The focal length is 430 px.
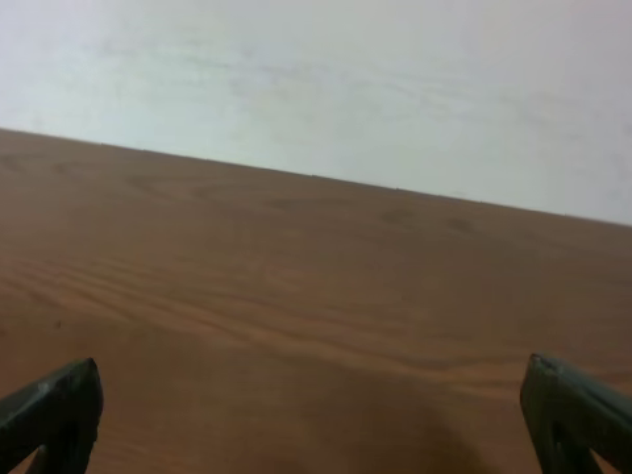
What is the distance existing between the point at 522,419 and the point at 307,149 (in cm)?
43.3

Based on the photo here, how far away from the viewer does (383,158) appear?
1.974 feet

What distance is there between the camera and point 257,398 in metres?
0.289

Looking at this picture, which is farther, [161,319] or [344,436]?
[161,319]

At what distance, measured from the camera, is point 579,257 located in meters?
0.501

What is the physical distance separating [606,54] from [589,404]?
56.6 centimetres

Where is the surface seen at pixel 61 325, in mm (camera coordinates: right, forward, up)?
(-198, 326, -69)

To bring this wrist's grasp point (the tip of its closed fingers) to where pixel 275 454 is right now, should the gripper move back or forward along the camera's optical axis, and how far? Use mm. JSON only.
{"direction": "forward", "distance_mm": 161}

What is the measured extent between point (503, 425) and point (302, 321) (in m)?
0.165

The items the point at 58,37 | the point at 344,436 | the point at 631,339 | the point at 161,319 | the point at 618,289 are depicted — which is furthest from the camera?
the point at 58,37

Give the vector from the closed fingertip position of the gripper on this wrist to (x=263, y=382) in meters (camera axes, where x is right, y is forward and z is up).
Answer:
(-0.035, 0.207, -0.068)

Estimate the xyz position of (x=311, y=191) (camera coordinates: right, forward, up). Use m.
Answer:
(-0.007, 0.582, 0.062)

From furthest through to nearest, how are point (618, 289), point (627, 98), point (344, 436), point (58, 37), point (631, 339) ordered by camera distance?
1. point (58, 37)
2. point (627, 98)
3. point (618, 289)
4. point (631, 339)
5. point (344, 436)

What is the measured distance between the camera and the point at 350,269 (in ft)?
1.418

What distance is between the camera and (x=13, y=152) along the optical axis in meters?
0.596

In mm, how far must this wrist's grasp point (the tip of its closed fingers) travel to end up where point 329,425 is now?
203

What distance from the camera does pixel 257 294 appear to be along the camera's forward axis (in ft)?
1.261

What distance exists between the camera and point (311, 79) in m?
0.565

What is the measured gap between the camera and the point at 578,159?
0.559m

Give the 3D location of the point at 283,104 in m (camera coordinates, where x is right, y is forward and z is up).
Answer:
(-0.045, 0.586, 0.182)

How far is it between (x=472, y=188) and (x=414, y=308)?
282 millimetres

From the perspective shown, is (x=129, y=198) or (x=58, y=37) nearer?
(x=129, y=198)

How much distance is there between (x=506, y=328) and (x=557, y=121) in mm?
311

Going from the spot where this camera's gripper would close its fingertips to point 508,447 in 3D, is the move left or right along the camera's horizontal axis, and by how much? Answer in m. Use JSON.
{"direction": "right", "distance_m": 0.127}

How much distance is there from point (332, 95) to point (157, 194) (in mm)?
262

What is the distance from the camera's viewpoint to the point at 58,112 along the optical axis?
649 mm

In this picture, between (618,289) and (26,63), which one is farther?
(26,63)
